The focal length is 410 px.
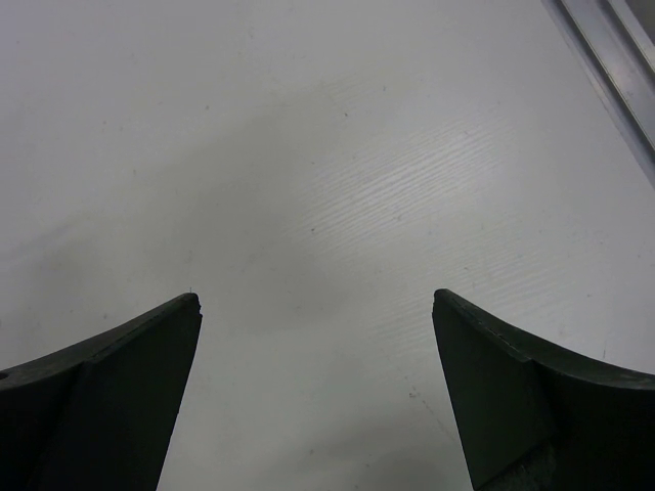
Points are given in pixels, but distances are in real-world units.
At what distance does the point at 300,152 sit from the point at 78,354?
26.9 centimetres

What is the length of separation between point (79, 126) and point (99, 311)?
0.572ft

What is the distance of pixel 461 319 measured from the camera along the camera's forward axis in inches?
4.59

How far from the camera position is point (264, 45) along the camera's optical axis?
1.154 ft

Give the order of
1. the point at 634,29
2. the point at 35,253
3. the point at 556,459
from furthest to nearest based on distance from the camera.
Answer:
the point at 35,253 → the point at 634,29 → the point at 556,459

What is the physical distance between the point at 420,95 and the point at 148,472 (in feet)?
1.01

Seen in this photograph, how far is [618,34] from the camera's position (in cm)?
30.7

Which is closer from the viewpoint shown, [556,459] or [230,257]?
[556,459]

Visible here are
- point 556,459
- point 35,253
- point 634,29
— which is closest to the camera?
point 556,459

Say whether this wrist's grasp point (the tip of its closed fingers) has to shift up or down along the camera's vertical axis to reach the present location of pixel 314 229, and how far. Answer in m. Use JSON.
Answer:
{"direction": "up", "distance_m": 0.034}

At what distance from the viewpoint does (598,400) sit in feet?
0.19

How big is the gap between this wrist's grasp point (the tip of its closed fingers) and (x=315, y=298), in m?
0.17

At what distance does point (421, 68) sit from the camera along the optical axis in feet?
1.07

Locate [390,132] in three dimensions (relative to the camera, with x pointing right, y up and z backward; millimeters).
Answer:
(49, 93, -325)

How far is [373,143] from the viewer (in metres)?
0.33

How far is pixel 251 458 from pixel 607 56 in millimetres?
415

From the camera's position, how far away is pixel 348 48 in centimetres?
33.9

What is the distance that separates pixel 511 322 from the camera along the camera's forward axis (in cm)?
29.5

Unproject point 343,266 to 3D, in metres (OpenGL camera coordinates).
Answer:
(0.011, -0.014, -0.320)

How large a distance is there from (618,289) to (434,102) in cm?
19.4

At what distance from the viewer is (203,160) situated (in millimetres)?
350

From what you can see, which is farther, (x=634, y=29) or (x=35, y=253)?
(x=35, y=253)

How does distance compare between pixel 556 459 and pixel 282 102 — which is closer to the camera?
pixel 556 459

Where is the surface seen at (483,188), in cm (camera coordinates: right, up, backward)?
(11.8, 4.6, -30.8)

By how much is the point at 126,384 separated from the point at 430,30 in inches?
13.40

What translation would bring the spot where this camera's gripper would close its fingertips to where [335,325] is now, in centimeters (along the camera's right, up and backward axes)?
(1.0, -4.1, -16.7)

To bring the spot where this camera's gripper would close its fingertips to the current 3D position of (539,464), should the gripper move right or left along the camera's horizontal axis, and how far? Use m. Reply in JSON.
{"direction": "right", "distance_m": 0.044}
